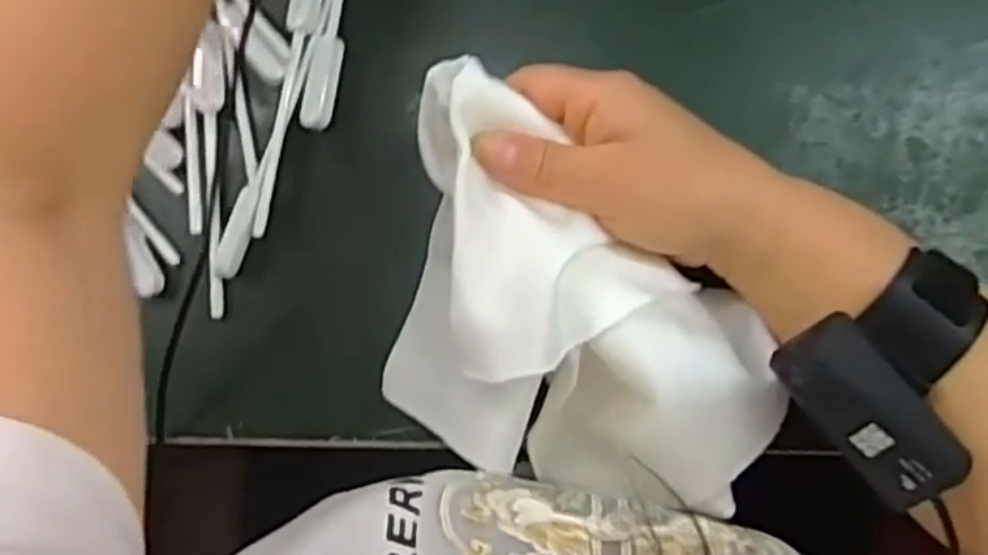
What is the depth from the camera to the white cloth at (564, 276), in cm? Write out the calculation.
Opposite edges: (417, 120), (784, 420)
Physical size parallel to the image plane ≈ 19.6 cm
Apparent size = √((784 - 417)² + (420 - 120)²) = 474 px
Focal length ≈ 860 px
Distance from the camera = focal length · physical size / apparent size = 860 · 19.6 / 474 = 35.6 cm
